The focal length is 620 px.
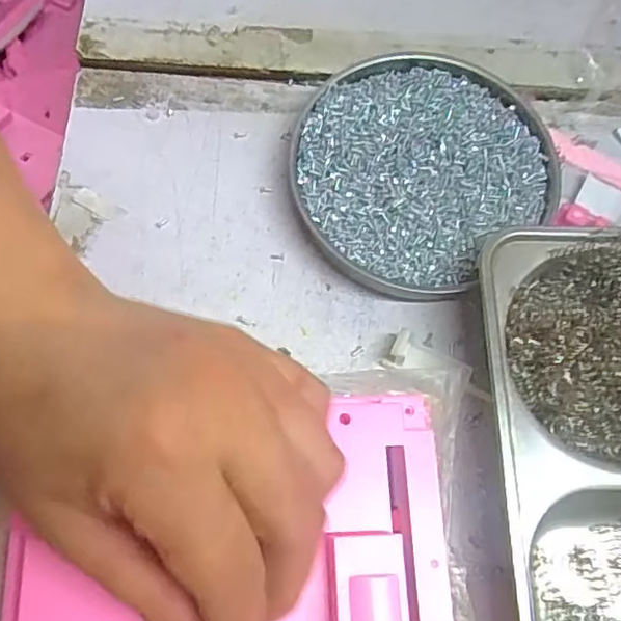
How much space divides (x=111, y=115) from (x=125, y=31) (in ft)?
0.167

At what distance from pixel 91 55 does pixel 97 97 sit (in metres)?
0.024

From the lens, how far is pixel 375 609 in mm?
208

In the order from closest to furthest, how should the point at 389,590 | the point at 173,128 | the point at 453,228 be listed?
the point at 389,590
the point at 453,228
the point at 173,128

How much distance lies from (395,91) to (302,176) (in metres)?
0.071

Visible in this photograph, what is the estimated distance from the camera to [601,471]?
0.265 m

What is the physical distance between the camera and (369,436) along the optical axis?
24.1 centimetres

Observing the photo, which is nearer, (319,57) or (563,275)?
(563,275)

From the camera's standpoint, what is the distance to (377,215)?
0.316 m

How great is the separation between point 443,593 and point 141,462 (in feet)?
0.438

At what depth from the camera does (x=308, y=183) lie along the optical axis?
31.6cm

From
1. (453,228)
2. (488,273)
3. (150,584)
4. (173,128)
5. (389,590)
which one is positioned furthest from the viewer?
(173,128)

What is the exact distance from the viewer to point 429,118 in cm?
33.2

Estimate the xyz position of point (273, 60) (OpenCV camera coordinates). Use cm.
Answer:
(-2.1, -14.2, 35.1)

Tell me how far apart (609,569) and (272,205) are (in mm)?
235

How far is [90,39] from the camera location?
349mm

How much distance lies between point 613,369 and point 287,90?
0.744 feet

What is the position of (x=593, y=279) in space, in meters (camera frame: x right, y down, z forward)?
(0.129, -0.014, 0.285)

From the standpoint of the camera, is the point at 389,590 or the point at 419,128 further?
the point at 419,128

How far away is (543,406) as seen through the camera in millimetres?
272

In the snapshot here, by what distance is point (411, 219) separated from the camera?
0.315 m

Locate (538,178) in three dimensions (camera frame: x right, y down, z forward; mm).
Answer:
(118, -69, 322)

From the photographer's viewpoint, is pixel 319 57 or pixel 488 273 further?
pixel 319 57
